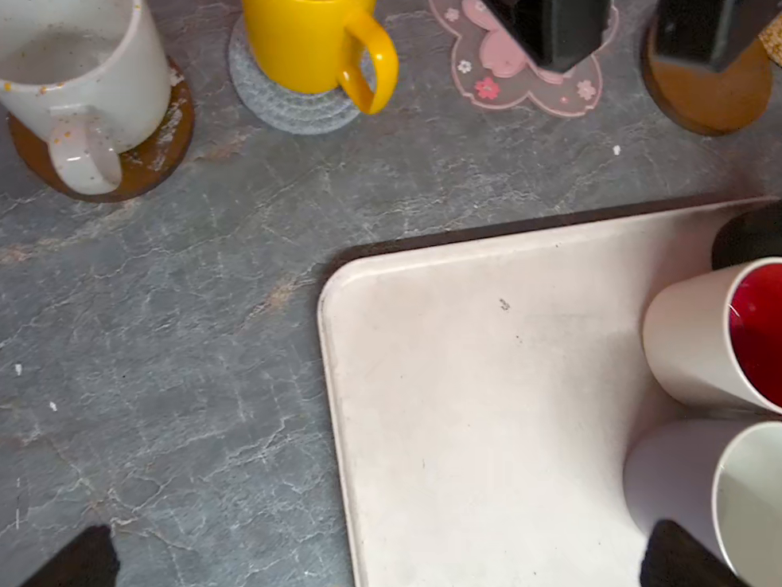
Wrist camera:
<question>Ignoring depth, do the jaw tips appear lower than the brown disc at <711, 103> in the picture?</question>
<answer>Yes</answer>
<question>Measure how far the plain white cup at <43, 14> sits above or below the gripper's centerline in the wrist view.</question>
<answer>6.0 cm up</answer>
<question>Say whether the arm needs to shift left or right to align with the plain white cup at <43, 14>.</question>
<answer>Left</answer>
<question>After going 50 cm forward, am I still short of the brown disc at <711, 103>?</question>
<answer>No</answer>
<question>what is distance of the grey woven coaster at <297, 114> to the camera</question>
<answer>Around 37.1 cm</answer>
